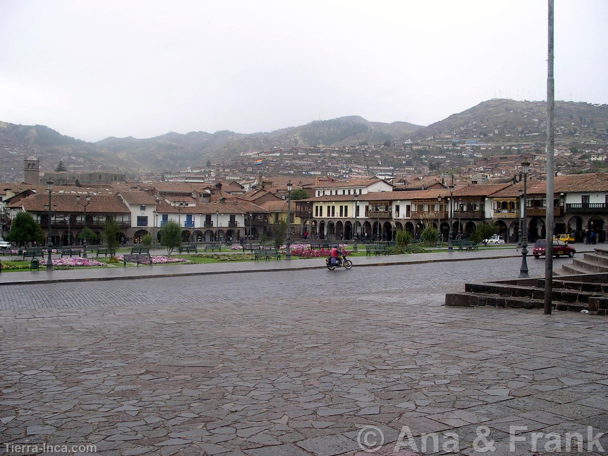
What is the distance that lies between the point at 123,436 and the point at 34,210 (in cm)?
6170

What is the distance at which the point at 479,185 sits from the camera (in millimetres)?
64477

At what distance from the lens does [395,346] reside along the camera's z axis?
7353mm

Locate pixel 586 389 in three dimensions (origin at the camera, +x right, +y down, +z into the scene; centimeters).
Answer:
(267, 152, 517)

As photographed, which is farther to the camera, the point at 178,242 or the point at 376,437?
the point at 178,242

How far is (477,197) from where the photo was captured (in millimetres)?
60512

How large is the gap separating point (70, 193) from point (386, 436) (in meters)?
68.0

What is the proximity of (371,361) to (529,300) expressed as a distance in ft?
17.4

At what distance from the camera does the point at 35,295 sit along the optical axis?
600 inches

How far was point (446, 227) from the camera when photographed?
6405 cm

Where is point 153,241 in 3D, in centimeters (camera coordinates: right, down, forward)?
(-1502, 139, 5486)

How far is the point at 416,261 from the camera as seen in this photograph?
25.9 m

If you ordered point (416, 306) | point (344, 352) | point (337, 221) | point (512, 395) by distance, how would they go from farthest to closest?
1. point (337, 221)
2. point (416, 306)
3. point (344, 352)
4. point (512, 395)

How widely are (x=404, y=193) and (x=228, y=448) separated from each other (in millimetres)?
65850

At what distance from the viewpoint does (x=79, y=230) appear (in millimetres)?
62863

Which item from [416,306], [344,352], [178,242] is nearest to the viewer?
[344,352]

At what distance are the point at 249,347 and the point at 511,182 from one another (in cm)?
6443

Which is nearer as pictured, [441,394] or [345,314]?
[441,394]

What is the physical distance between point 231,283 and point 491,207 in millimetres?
47539

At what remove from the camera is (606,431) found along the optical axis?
418 cm

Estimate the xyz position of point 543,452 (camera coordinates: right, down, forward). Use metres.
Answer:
(1.69, 1.58, 3.86)

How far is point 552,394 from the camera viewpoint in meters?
5.07

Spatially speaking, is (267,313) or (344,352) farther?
(267,313)
